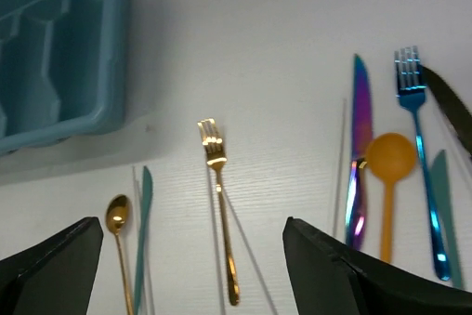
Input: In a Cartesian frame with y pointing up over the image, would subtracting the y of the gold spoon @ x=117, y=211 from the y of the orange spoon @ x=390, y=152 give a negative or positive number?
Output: Positive.
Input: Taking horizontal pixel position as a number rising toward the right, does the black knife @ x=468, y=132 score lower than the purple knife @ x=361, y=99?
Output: No.
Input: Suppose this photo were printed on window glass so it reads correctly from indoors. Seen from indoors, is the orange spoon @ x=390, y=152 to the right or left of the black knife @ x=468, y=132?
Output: Left.
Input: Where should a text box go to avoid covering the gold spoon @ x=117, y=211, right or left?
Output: Right.
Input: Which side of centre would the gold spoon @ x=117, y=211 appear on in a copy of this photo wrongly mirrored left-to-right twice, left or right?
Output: Left.
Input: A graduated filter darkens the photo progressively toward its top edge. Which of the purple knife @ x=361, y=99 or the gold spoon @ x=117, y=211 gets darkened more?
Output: The purple knife.
